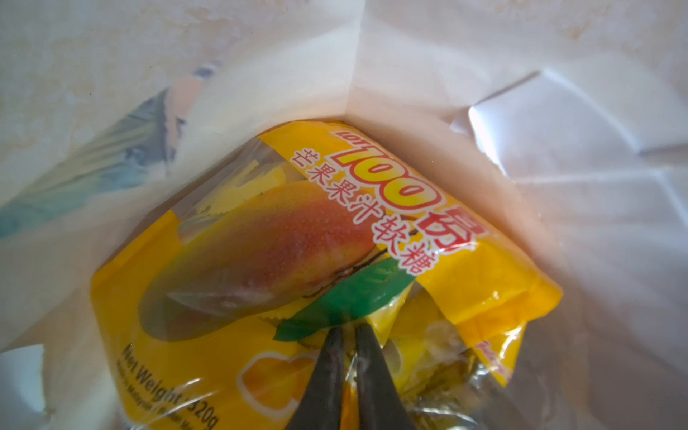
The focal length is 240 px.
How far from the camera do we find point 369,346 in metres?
0.08

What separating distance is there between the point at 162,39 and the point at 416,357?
402mm

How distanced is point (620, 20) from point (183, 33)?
56.2cm

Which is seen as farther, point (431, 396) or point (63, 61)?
point (63, 61)

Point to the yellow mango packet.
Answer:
(484, 268)

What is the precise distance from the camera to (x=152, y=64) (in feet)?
0.95

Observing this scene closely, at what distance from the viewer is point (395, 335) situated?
9.4 centimetres

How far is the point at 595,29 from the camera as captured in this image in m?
0.31

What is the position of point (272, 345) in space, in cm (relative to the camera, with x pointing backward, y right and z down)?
(-9.2, -2.9, 5.1)

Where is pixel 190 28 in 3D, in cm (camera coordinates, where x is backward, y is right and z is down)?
(-29.2, -19.3, -20.1)

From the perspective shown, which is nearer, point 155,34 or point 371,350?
point 371,350

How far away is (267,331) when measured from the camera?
9.5cm

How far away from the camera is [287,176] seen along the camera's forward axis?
12.7 cm

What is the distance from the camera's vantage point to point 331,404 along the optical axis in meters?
0.06

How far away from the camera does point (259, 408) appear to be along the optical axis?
8.6 centimetres

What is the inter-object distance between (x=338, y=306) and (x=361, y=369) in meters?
0.02

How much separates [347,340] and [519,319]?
0.07m

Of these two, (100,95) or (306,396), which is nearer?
(306,396)
